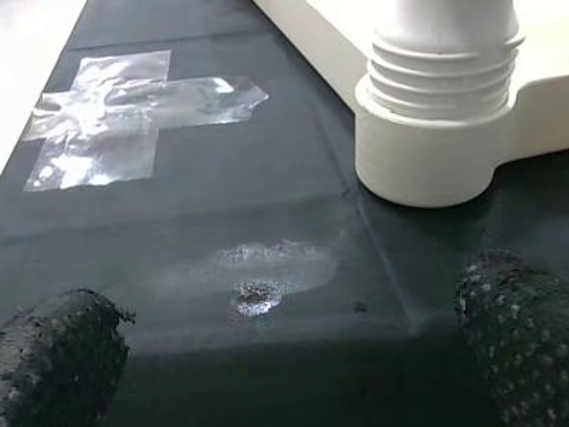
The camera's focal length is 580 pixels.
Relative to the camera, pixel (511, 227) sits at a depth of 22 centimetres.
The camera sees pixel (443, 112) at a depth of 22 centimetres.
Depth-wise, of pixel (10, 368) and pixel (529, 125), the nearer is pixel (10, 368).
Measured point to point, pixel (84, 281) and pixel (443, 112) are 15 centimetres apart.
